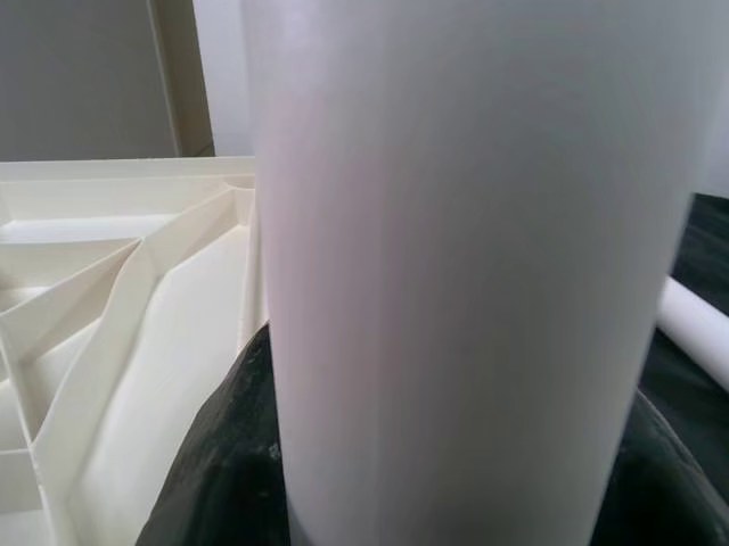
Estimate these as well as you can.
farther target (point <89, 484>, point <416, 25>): point <89, 484>
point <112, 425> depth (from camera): 21 cm
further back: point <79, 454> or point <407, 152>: point <79, 454>
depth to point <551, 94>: 5 cm
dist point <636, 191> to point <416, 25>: 3 cm
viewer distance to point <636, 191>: 5 cm
